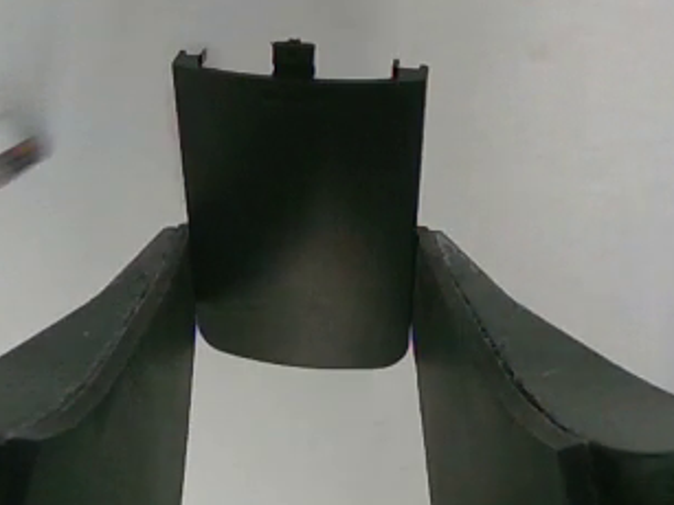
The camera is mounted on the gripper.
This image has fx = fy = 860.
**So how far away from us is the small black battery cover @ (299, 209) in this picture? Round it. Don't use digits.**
Fourteen centimetres.

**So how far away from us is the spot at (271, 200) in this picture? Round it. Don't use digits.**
Fourteen centimetres.

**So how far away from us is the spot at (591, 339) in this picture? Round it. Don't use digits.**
Thirty centimetres.

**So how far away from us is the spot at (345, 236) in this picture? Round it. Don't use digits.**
Fourteen centimetres.

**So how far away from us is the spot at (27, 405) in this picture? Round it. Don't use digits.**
Eight centimetres.

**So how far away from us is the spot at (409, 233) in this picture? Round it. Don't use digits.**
Fourteen centimetres.

